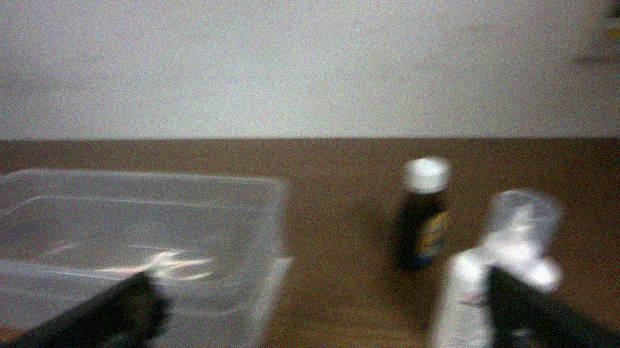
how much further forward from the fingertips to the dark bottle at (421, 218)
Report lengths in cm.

Roughly 17.2 centimeters

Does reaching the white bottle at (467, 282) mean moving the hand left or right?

Right

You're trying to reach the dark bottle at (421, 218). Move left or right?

Right

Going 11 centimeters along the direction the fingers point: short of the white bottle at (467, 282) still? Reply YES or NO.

NO

